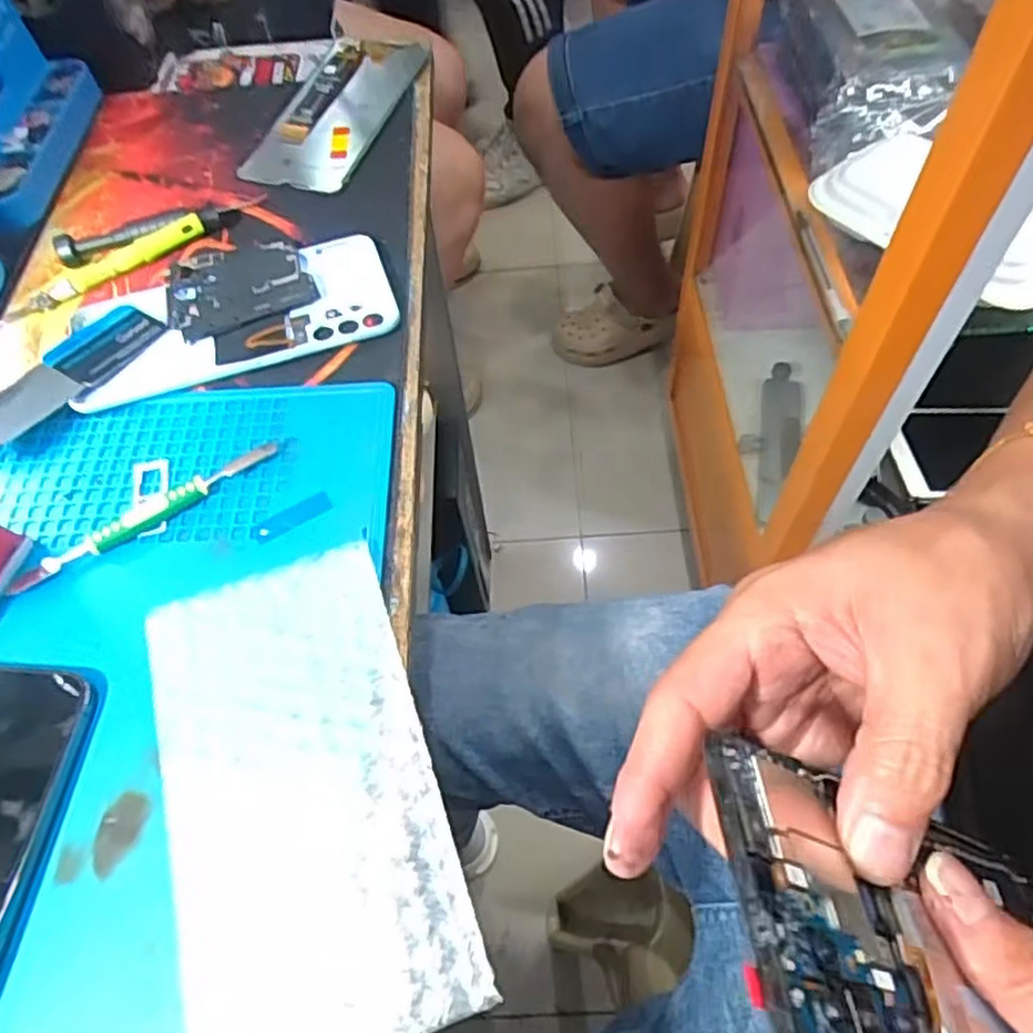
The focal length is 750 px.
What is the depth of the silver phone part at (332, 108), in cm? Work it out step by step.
Opposite edges: (238, 177), (426, 51)
Physical size across the line of sight ≈ 14.6 cm
Apparent size = √((426 - 238)² + (177 - 51)²) = 226 px
Depth = focal length · physical size / apparent size = 750 · 14.6 / 226 = 48.5 cm
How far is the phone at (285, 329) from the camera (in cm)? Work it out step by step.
Opposite edges: (73, 400), (400, 313)
Physical size across the line of sight ≈ 17.6 cm
Apparent size = √((400 - 73)² + (400 - 313)²) = 338 px
Depth = focal length · physical size / apparent size = 750 · 17.6 / 338 = 39.1 cm
